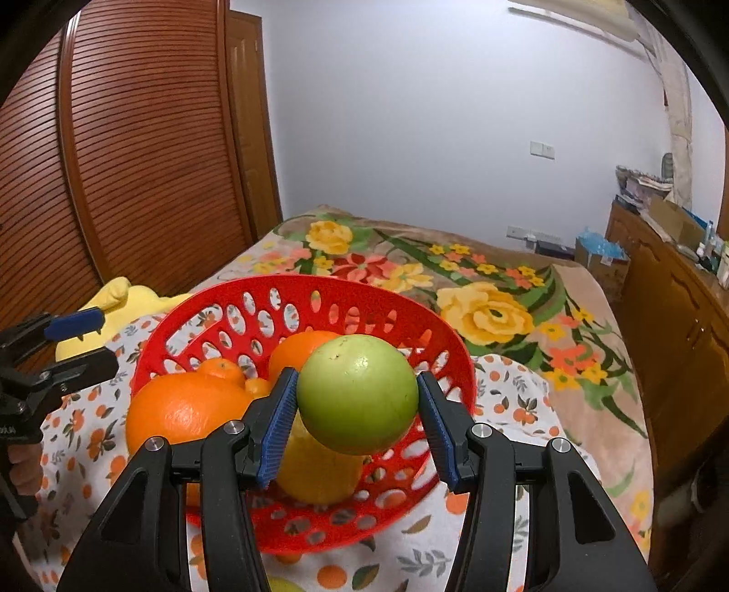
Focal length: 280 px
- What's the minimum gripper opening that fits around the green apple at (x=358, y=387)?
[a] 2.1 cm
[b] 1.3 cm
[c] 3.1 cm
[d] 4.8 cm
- d
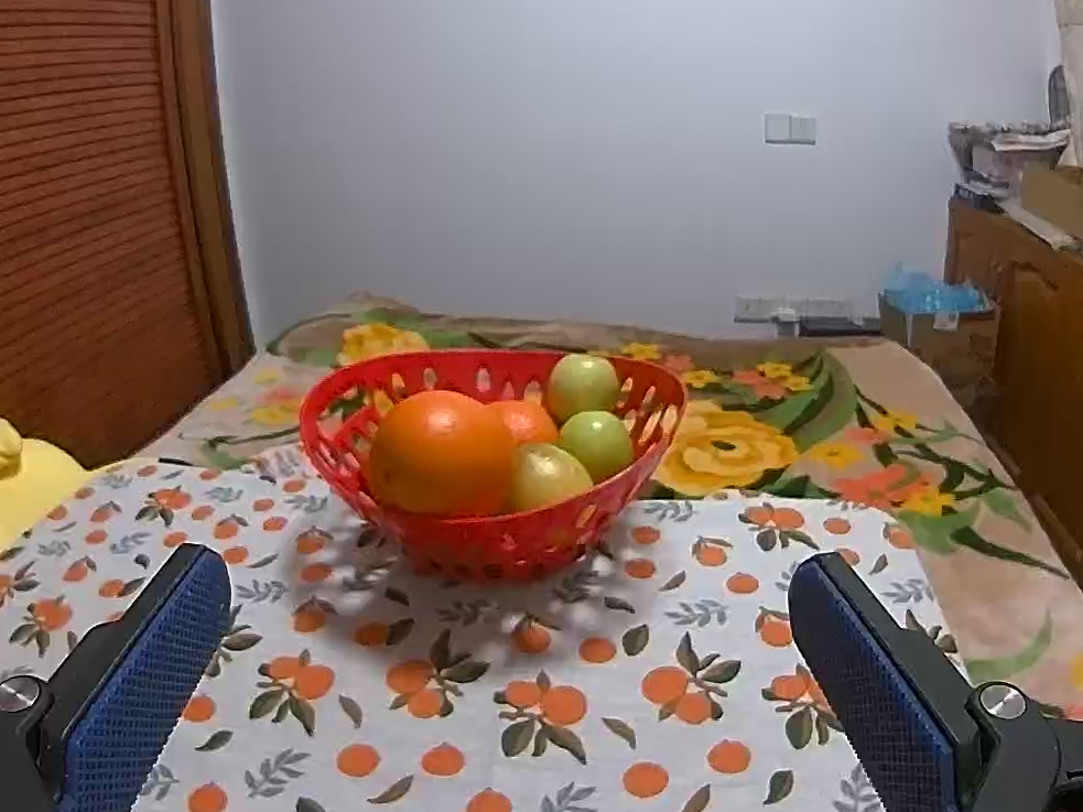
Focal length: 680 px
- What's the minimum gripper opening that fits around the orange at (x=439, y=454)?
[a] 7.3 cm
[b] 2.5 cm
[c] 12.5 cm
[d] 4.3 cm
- a
